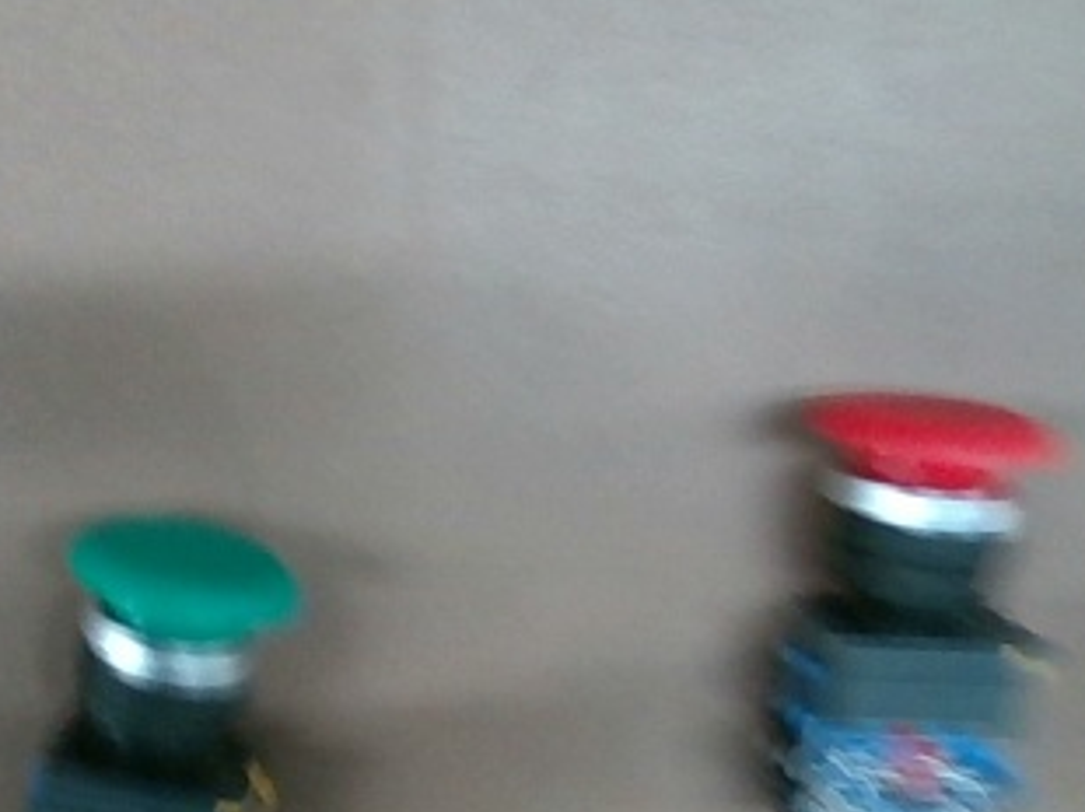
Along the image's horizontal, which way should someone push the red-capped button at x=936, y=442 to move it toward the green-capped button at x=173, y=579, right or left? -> left
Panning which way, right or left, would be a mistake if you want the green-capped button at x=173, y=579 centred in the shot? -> right
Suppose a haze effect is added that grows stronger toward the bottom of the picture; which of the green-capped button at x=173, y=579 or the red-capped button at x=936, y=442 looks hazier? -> the green-capped button
